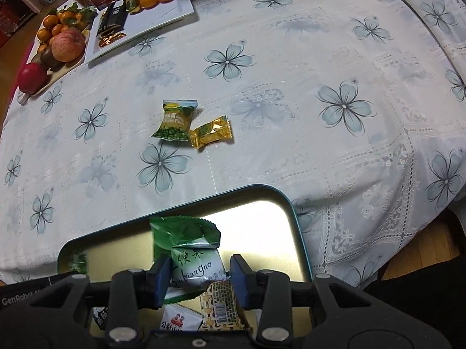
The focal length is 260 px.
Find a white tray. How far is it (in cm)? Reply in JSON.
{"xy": [159, 13], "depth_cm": 44.6}
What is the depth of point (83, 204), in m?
0.371
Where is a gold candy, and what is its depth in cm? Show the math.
Position in the image: (211, 131)
Endpoints: (189, 139), (231, 126)
Size in pixels = sqrt((231 - 189)**2 + (139 - 126)**2) = 44 px
True size ~ 5.5 cm
Distance from the camera = focal length * true size / size in pixels = 260 * 5.5 / 44 = 32.5 cm
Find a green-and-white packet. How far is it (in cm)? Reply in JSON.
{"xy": [194, 263], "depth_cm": 13.8}
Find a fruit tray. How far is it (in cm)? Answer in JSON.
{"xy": [61, 44], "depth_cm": 43.9}
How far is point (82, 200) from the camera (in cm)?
37.4
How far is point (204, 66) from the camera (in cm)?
36.6
